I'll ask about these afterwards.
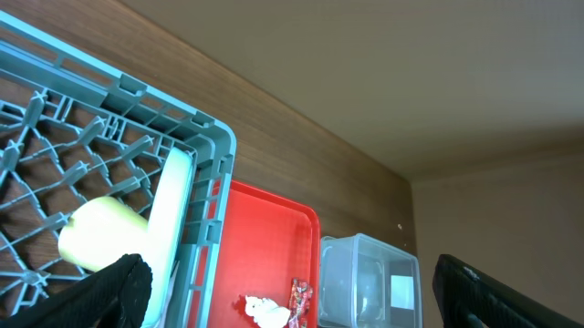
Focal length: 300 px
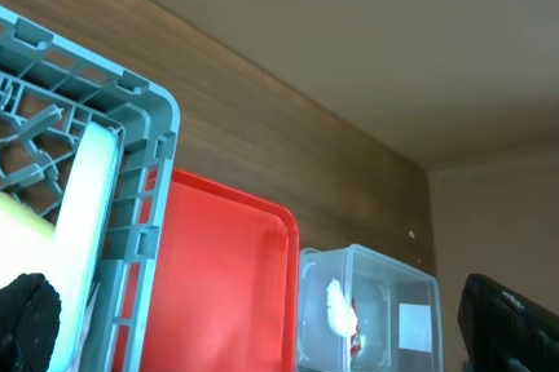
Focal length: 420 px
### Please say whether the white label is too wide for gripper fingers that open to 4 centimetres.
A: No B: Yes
B

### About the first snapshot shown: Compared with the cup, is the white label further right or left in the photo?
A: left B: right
B

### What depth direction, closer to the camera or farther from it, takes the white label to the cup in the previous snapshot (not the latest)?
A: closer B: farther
A

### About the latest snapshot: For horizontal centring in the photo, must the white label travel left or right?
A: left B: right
A

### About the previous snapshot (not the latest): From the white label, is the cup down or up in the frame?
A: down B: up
B

